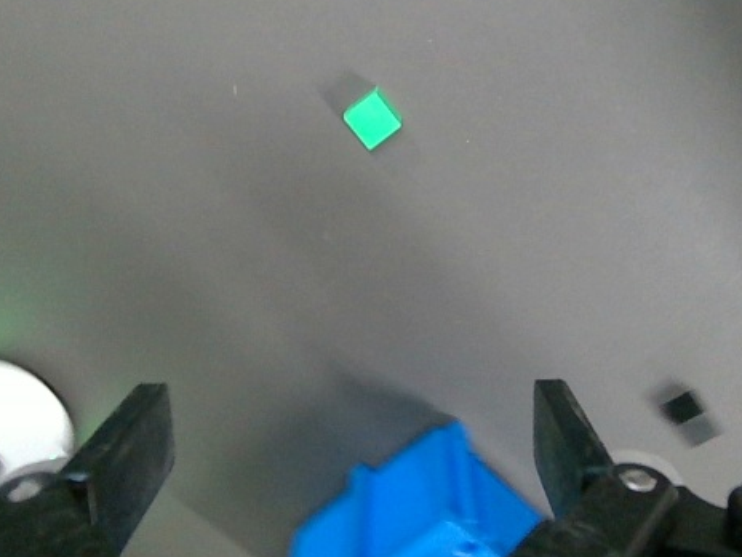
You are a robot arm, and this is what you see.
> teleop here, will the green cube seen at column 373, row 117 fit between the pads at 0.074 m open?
yes
